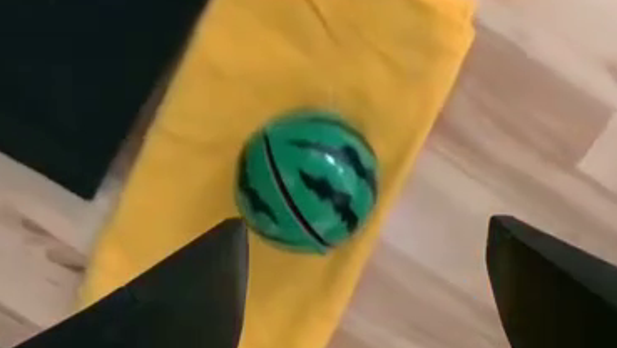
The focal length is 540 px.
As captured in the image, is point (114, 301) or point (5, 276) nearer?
point (114, 301)

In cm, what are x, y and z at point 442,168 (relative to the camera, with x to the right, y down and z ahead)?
(6.6, -0.3, 26.7)

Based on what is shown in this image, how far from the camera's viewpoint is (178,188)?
269mm

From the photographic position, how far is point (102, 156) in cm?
26.4

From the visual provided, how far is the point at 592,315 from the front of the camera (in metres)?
0.071

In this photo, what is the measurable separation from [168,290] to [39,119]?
0.222 metres

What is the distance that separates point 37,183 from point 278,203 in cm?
14.9

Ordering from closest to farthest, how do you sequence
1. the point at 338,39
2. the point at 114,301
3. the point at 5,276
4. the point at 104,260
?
1. the point at 114,301
2. the point at 338,39
3. the point at 104,260
4. the point at 5,276

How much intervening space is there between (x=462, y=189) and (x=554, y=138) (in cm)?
5.1

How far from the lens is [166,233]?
271 millimetres

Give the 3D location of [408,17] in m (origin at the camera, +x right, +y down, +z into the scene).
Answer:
(0.046, -0.072, 0.246)

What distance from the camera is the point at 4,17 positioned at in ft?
0.844

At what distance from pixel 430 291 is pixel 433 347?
0.098 feet

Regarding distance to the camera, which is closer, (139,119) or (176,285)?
(176,285)

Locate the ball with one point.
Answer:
(308, 181)

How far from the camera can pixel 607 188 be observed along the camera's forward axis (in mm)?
263

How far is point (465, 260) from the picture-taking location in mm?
274

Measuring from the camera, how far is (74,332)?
6.4cm
